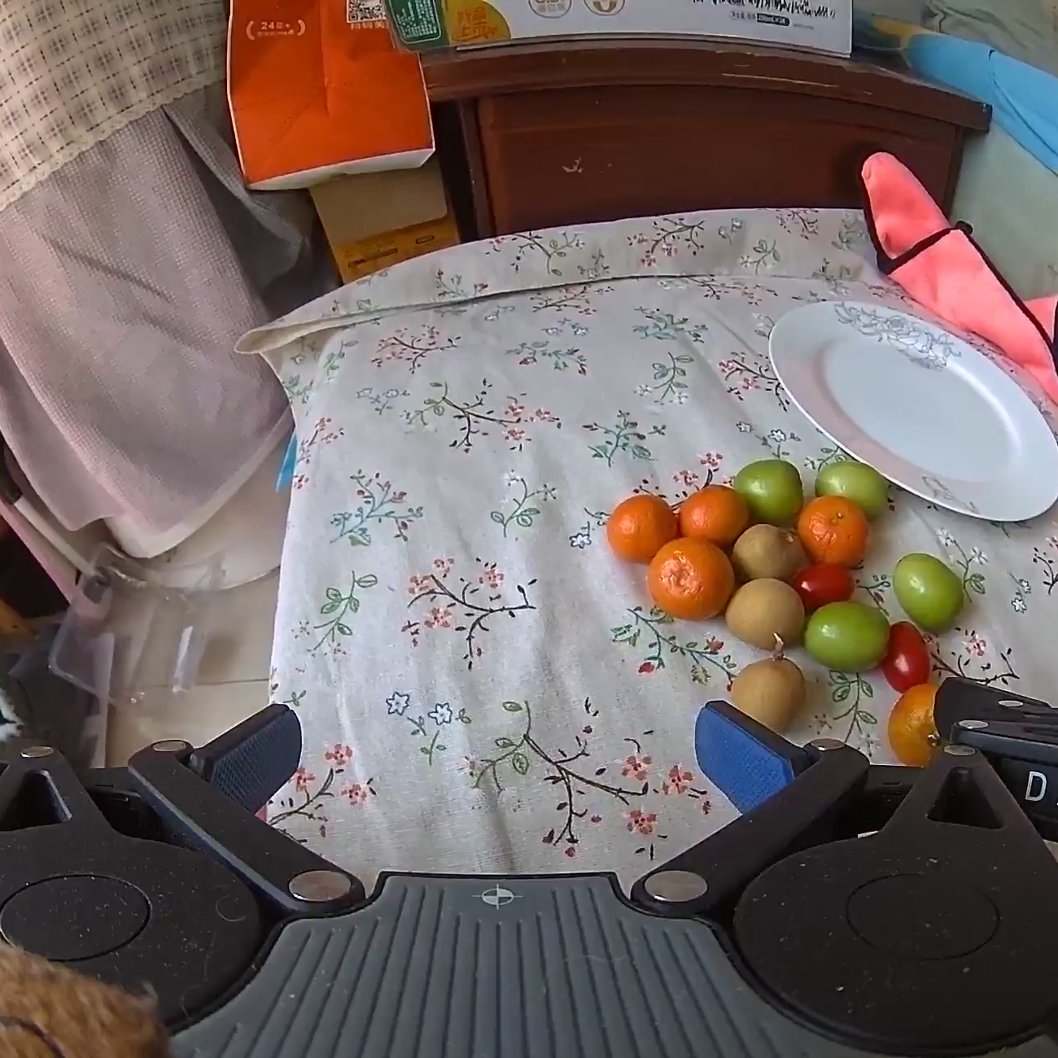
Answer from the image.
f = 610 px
### Is the breadth of the orange fruit at (x=691, y=574) smaller than 2 centimetres?
no

### what is distance of the orange fruit at (x=691, y=574) to the camera
A rough figure will do.
22 centimetres

### I'd like to know which is nearer the camera: the white plate at (x=907, y=398) or the orange bag at (x=325, y=97).
the white plate

